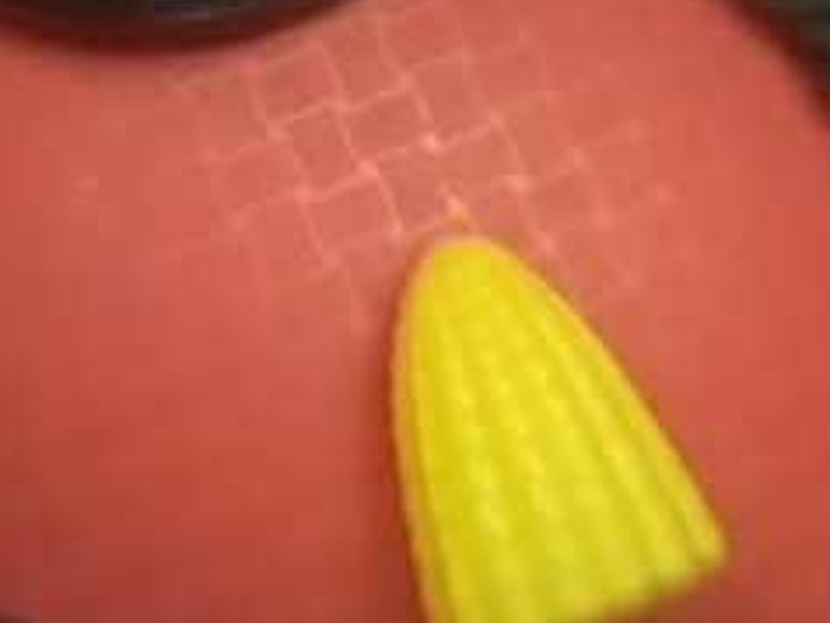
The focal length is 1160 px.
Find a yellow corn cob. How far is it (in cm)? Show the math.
Location: (558, 519)
Endpoints: (404, 487), (631, 386)
Span in the image = √((631 - 404)² + (487 - 386)²) = 248 px
True span ≈ 2.5 cm
Depth = focal length × true span / span in the image = 1160 × 2.5 / 248 = 11.7 cm
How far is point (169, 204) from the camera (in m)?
0.131
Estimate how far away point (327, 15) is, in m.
0.136
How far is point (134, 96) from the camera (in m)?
0.131
